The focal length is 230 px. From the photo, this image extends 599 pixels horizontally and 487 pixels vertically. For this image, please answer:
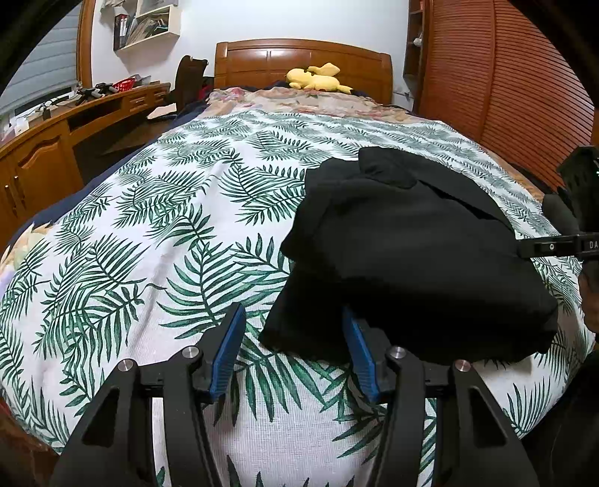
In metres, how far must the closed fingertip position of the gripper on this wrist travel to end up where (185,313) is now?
0.073

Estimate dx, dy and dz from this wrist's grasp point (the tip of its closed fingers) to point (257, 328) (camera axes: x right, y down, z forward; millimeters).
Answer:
(-21, 11, 5)

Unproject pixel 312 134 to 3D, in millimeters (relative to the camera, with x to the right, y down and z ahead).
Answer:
(52, -306, 538)

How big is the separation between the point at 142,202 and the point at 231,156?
0.534ft

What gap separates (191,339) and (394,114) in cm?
138.2

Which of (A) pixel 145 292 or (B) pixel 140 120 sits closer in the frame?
(A) pixel 145 292

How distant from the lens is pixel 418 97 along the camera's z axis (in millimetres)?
1286

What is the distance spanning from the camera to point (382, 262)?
9.3 centimetres

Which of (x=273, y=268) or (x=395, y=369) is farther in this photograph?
(x=273, y=268)

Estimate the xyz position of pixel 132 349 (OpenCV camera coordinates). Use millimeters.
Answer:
(-99, 60, 109)

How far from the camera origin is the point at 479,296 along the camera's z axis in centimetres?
8.2

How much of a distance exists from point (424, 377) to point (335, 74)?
189.4 cm

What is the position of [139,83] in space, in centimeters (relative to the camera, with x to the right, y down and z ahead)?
(-121.7, -134.8, 114.4)

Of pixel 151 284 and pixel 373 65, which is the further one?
pixel 373 65

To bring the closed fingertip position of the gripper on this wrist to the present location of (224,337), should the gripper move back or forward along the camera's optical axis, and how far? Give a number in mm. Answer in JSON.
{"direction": "back", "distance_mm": 45}

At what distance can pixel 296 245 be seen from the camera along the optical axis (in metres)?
0.108

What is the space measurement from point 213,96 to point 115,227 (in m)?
1.291

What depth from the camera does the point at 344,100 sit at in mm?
1137

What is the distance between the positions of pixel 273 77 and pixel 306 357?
1.790 m

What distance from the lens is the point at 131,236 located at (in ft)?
0.693

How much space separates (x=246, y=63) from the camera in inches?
48.91

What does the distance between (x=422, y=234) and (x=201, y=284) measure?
0.151 meters

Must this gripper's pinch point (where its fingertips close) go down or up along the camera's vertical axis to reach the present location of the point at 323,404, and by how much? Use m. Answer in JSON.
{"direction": "down", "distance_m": 0.039}

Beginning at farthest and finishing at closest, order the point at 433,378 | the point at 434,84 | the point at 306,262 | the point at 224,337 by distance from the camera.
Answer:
1. the point at 434,84
2. the point at 306,262
3. the point at 224,337
4. the point at 433,378

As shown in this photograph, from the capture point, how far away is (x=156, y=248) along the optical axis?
180 mm

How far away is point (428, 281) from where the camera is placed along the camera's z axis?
3.43 inches

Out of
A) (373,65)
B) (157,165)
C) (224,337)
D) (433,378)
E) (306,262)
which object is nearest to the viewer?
(433,378)
